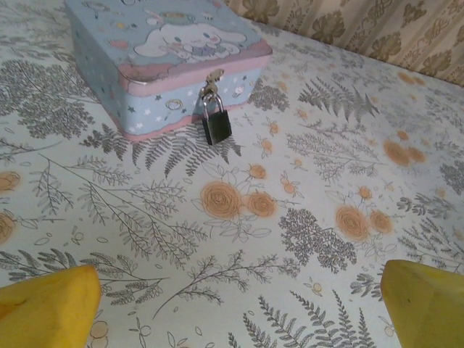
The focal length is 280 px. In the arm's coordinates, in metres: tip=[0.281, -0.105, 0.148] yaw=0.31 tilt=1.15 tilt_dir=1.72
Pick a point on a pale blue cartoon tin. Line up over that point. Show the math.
Pale blue cartoon tin: pixel (159, 50)
Going straight down, the gripper lands at: (175, 339)
Error right in the picture ≈ -0.053 m
Error up in the picture ≈ 0.210 m
Picture right, in the arm's axes = (cos(yaw), sin(yaw)) = (cos(0.31), sin(0.31)) = (0.952, 0.305)
Picture up, in the arm's axes = (-sin(yaw), cos(yaw)) = (-0.305, 0.952)
Move = error right · picture right + error up · picture up = -0.053 · (0.952, 0.305) + 0.210 · (-0.305, 0.952) = (-0.115, 0.184) m
Goal = tip + move = (0.281, -0.105) + (-0.115, 0.184) = (0.166, 0.079) m
Length of the move = √((-0.115)² + 0.184²) = 0.217 m
Lined up before moving (within 0.02 m)? 0.217 ≥ 0.02, so no
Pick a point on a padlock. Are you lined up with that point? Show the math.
Padlock: pixel (217, 122)
Going straight down, the gripper lands at: (175, 339)
Error right in the picture ≈ 0.015 m
Error up in the picture ≈ 0.196 m
Picture right, in the arm's axes = (cos(yaw), sin(yaw)) = (cos(0.31), sin(0.31)) = (0.952, 0.305)
Picture up, in the arm's axes = (-sin(yaw), cos(yaw)) = (-0.305, 0.952)
Move = error right · picture right + error up · picture up = 0.015 · (0.952, 0.305) + 0.196 · (-0.305, 0.952) = (-0.045, 0.191) m
Goal = tip + move = (0.281, -0.105) + (-0.045, 0.191) = (0.236, 0.086) m
Length of the move = √((-0.045)² + 0.191²) = 0.196 m
Lined up (within 0.02 m)? 0.196 ≥ 0.02, so no
